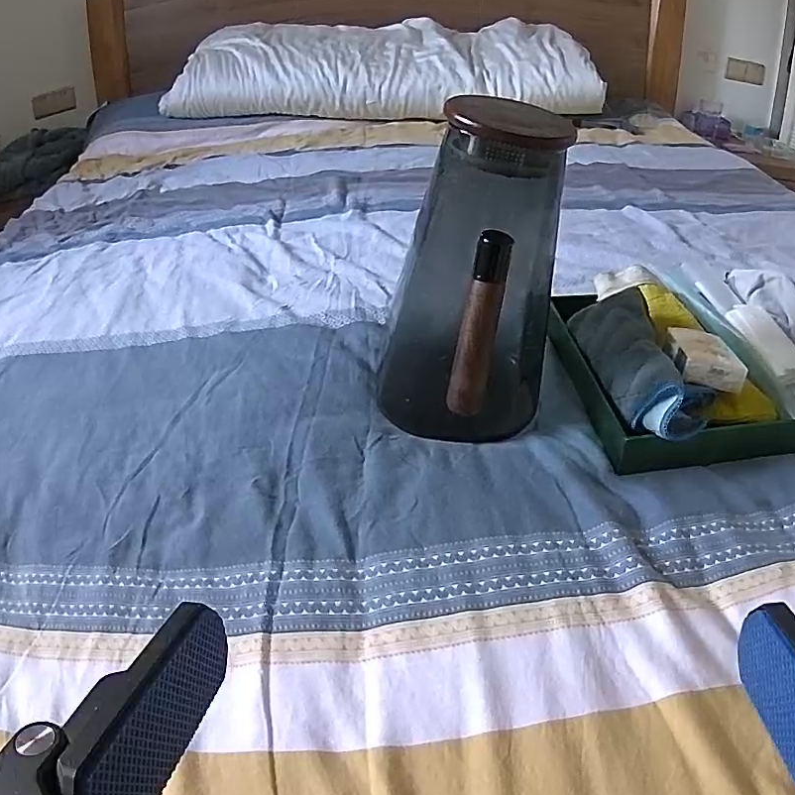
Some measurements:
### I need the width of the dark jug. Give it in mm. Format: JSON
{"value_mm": 100}

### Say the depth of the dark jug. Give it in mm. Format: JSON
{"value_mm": 367}

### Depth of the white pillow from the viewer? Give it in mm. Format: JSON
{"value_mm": 1180}

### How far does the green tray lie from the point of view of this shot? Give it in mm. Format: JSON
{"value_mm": 418}

